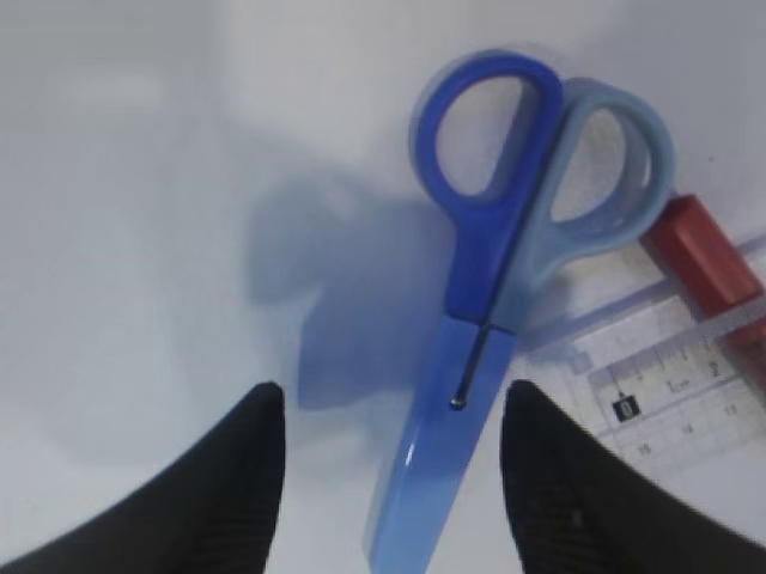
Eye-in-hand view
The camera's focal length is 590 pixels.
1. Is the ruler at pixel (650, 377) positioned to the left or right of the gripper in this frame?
Right.
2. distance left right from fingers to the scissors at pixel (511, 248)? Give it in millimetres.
Right: 24 millimeters.
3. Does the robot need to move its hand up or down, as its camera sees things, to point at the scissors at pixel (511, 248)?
Up.
